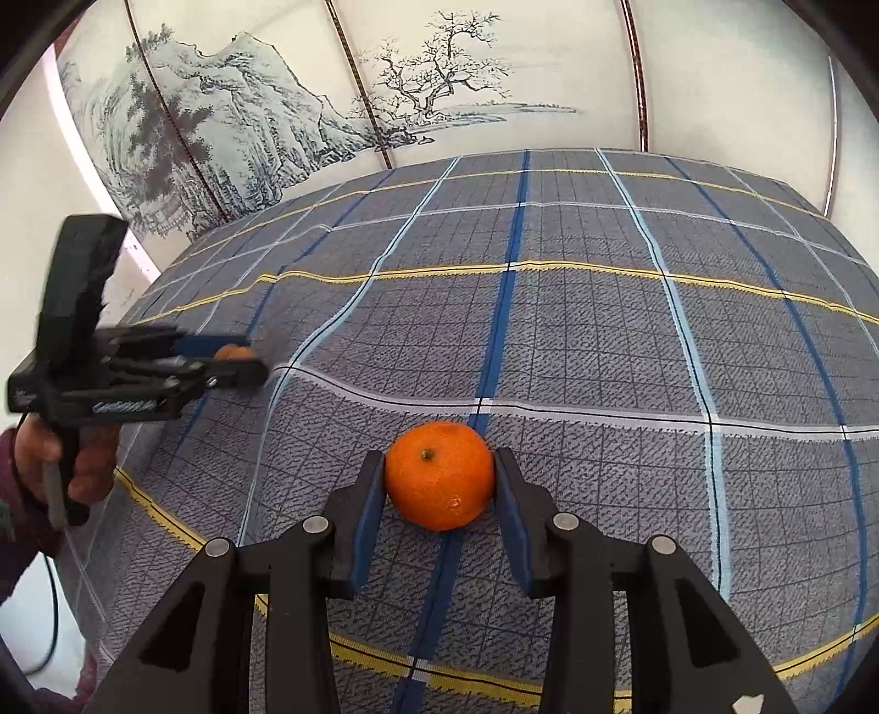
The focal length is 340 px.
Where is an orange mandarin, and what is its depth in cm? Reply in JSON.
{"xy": [438, 474], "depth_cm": 9.9}
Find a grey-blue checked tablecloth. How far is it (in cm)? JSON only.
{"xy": [605, 330], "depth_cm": 15.7}
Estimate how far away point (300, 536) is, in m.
0.071
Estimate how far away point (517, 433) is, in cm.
13.4
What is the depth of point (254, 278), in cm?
32.3
